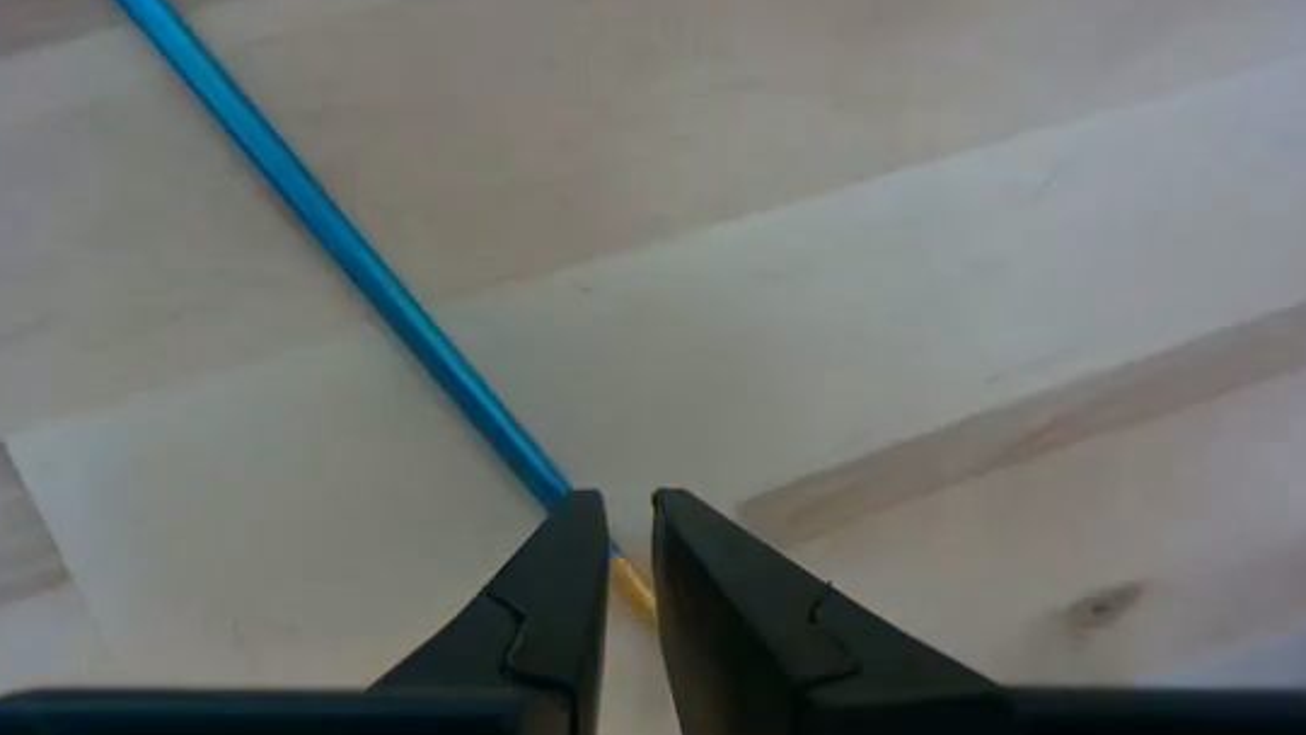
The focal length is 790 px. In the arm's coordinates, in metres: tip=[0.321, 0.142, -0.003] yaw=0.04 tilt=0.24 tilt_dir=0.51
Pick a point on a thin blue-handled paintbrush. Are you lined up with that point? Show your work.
Thin blue-handled paintbrush: pixel (325, 218)
Going straight down, the gripper lands at: (612, 490)
Offset right in the image ~ -0.039 m
Offset up in the image ~ 0.041 m
Image right, in the arm's axes = (cos(yaw), sin(yaw)) = (cos(0.04), sin(0.04)) = (0.999, 0.040)
Image up, in the arm's axes = (-sin(yaw), cos(yaw)) = (-0.040, 0.999)
Move = offset right * image right + offset up * image up = -0.039 * (0.999, 0.040) + 0.041 * (-0.040, 0.999) = (-0.041, 0.039) m
Goal = tip + move = (0.321, 0.142) + (-0.041, 0.039) = (0.280, 0.181) m
Distance to move = sqrt((-0.041)**2 + 0.039**2) = 0.057 m
Lined up (within 0.02 m)? 0.057 >= 0.02, so no
